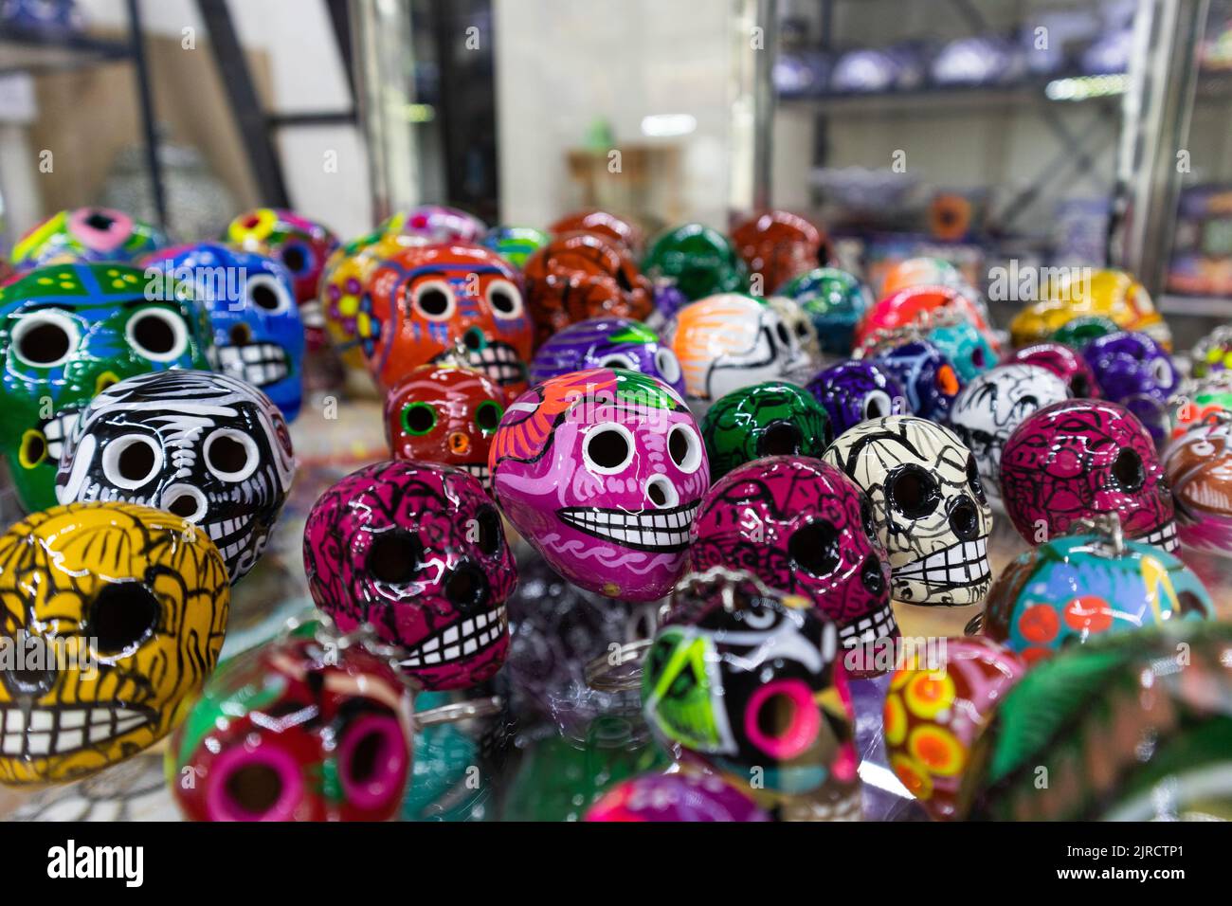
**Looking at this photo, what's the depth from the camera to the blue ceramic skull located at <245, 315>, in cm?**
44.8

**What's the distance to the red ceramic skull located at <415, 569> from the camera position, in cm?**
30.8

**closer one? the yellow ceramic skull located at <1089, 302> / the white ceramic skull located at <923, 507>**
white ceramic skull

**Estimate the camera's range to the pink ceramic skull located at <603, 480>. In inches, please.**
12.8

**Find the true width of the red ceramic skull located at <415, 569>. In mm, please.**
50

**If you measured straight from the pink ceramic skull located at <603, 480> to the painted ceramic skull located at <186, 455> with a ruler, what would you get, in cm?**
11.6

